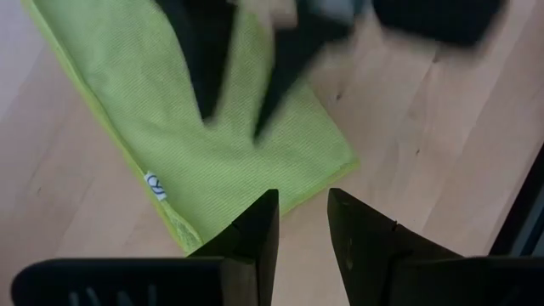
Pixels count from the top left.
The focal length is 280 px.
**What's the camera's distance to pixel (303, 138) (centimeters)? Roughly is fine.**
20 centimeters

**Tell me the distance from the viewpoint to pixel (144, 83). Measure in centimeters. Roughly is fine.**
21 centimeters

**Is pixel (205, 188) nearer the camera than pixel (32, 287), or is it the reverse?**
pixel (32, 287)

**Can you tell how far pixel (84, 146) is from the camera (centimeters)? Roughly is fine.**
21 centimeters

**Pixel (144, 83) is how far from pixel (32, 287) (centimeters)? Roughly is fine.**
21 centimeters

